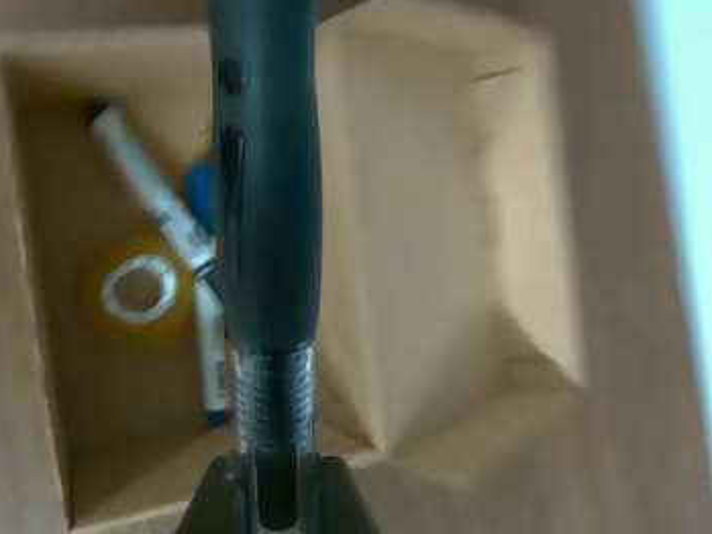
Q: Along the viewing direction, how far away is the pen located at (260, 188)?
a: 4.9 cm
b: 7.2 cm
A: b
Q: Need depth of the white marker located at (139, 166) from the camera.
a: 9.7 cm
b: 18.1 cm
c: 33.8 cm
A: c
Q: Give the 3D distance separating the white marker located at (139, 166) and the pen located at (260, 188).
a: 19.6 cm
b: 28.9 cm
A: b
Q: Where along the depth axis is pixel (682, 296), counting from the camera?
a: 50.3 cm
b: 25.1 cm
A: a
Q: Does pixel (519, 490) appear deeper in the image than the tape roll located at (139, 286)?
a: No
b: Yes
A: b
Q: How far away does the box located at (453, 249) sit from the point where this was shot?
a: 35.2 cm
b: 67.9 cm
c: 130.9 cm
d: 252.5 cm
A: a
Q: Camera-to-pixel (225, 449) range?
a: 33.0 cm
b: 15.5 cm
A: a
